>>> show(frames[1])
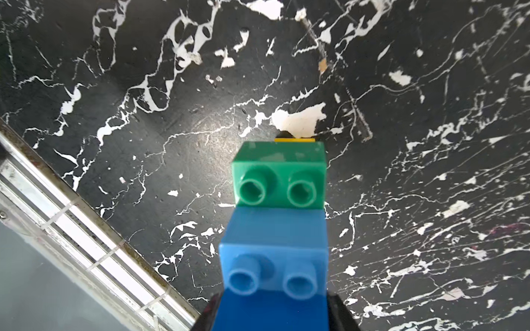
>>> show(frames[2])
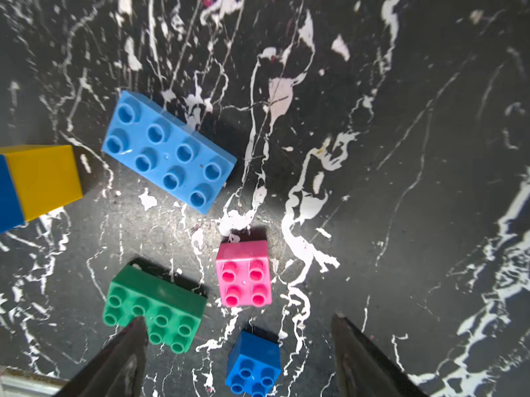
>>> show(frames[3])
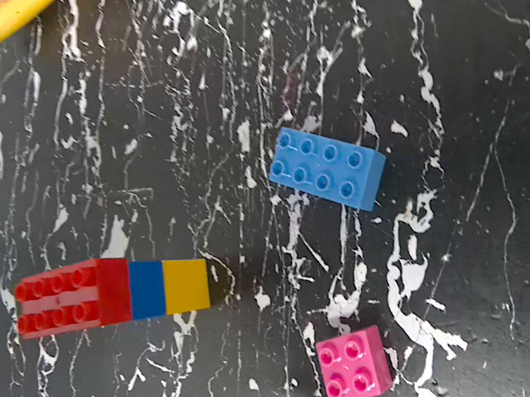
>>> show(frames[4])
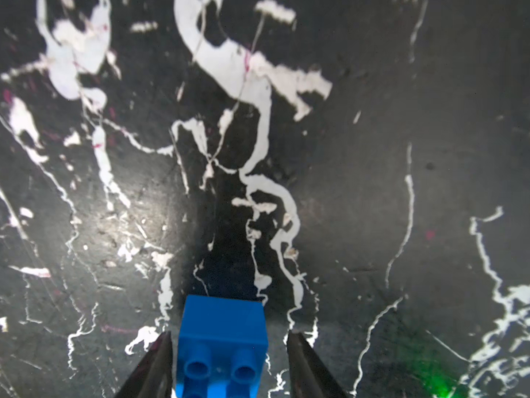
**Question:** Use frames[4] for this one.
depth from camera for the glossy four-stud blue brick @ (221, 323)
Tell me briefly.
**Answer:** I'd say 8.7 centimeters.

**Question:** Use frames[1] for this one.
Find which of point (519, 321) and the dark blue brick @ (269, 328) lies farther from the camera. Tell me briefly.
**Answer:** Point (519, 321) is more distant.

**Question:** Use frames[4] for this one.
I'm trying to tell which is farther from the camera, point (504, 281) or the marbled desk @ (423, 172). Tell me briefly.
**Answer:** My answer is point (504, 281).

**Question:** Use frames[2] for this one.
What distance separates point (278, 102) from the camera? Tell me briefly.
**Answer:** I'd estimate 12.2 centimeters.

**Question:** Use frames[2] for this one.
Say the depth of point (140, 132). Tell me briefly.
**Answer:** Approximately 10.6 centimeters.

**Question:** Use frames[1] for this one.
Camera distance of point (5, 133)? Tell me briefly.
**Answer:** Depth: 24.1 centimeters.

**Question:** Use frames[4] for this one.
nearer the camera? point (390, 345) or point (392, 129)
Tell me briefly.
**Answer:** The nearer one is point (392, 129).

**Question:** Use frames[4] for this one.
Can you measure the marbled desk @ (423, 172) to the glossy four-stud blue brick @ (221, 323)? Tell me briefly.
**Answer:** About 8.5 centimeters, straight-line.

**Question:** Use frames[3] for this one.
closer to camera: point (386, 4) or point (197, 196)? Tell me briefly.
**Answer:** Point (386, 4) sits closer.

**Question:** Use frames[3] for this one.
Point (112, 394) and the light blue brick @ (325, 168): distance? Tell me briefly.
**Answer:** Approximately 24.6 centimeters.

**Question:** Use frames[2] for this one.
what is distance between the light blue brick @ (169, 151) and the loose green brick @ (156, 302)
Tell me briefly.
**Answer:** Straight line: 9.4 centimeters.

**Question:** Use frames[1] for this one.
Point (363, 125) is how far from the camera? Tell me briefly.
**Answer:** Depth: 18.4 centimeters.

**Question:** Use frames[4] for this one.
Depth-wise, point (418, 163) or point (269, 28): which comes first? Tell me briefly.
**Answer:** Point (269, 28), it seems.

